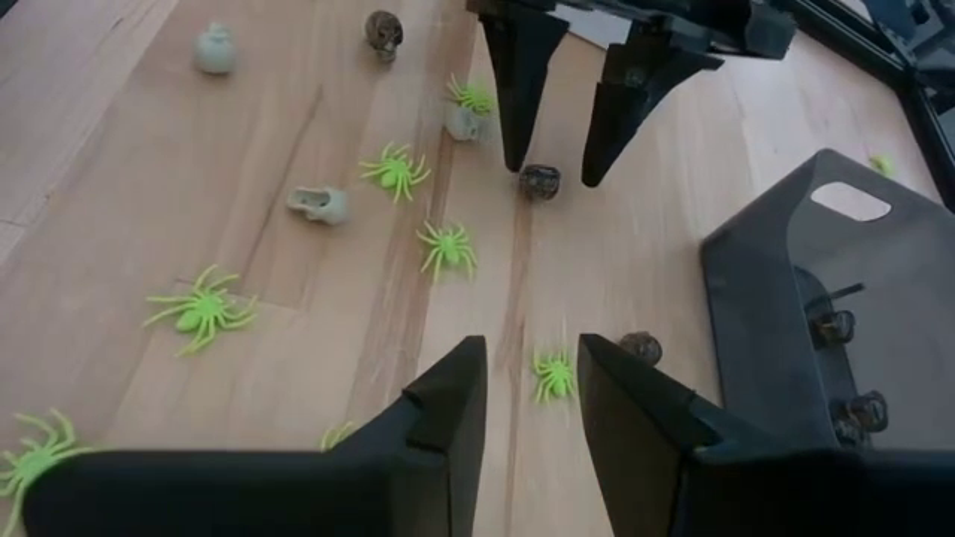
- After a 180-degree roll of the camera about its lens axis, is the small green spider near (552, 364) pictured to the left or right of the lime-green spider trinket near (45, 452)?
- Left.
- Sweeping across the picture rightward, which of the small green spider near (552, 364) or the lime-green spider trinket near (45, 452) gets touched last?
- The small green spider.
